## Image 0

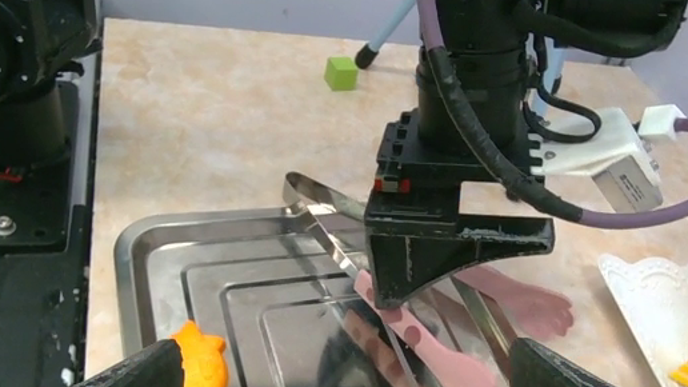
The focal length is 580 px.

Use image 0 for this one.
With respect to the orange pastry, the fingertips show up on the right side of the frame.
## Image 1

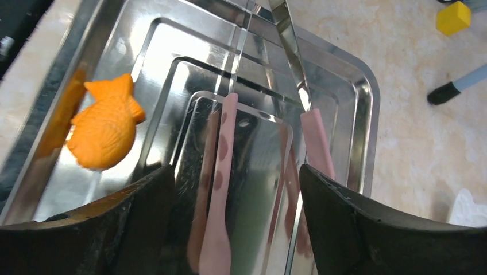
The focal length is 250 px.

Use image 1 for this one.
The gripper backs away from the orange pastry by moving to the right.
